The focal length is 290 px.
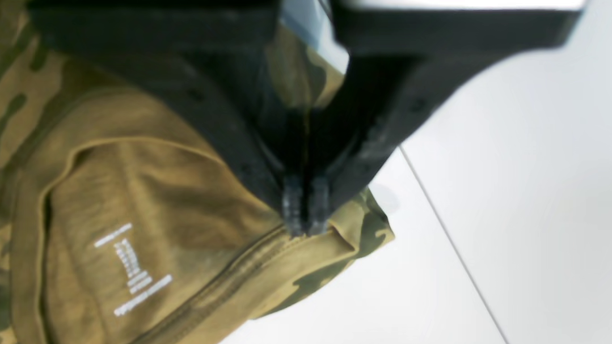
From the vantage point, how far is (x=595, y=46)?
6.26 inches

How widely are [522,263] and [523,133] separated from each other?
0.231 ft

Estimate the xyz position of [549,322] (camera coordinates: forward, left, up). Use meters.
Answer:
(0.164, -0.133, -0.082)

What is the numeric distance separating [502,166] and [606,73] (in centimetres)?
7.2

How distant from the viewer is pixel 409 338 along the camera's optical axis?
0.548ft

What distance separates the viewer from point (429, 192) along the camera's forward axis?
0.165 metres

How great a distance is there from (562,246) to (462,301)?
60 millimetres

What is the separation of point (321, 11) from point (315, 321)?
0.177m

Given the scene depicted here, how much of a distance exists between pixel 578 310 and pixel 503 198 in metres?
0.074

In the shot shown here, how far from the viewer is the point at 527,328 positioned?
6.46 inches

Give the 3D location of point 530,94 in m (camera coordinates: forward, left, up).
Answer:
(0.162, -0.118, 0.040)

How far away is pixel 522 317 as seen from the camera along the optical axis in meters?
0.164

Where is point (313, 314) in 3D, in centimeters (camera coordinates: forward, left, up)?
(16.9, -0.4, -8.3)

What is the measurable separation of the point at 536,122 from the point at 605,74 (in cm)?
4.4

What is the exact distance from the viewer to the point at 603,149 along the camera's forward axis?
0.160 m

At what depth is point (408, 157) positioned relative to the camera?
165 millimetres

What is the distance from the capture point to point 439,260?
0.542ft

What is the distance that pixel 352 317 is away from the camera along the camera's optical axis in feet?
0.551
